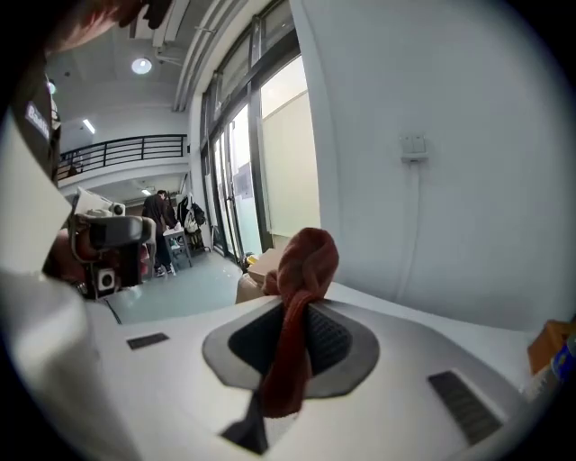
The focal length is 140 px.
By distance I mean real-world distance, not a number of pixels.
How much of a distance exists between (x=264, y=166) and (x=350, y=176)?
3.557 ft

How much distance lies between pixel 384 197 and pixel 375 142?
0.19 metres

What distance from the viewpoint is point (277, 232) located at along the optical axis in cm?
138.8

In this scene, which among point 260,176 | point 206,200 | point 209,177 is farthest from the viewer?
point 206,200

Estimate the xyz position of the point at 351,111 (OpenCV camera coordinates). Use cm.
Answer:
(22.5, -43.7, 38.0)

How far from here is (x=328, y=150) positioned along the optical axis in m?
0.49

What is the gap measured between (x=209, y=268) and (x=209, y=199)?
1637 millimetres

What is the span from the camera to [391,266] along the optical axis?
0.42 meters

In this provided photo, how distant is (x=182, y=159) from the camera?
318.1 centimetres

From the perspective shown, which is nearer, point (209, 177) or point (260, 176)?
point (260, 176)

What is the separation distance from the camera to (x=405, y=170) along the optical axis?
12.98 inches

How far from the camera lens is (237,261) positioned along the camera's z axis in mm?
2218

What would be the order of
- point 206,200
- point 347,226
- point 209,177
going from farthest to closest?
point 206,200 > point 209,177 > point 347,226

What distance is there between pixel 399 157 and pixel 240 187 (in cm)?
167.6

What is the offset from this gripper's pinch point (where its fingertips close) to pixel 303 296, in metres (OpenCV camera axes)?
(0.017, -0.003, -0.011)

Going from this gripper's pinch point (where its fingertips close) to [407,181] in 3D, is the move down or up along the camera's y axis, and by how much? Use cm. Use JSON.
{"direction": "up", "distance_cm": 20.4}

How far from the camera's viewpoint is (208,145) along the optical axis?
2163 millimetres

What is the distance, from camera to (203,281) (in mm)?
1829

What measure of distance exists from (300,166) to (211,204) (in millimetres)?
2642

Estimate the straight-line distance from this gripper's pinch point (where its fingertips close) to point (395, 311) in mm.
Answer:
431

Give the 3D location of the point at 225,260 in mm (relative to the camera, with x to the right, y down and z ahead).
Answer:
(-1260, 604, 2456)

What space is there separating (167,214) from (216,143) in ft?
6.38

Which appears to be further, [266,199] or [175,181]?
[175,181]

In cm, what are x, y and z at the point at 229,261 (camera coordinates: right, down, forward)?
(-113.2, 60.0, 238.8)

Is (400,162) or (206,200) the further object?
(206,200)

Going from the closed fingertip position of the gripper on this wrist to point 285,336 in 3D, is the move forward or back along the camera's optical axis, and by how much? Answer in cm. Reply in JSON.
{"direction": "back", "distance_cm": 1.9}

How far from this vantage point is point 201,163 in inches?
112.71
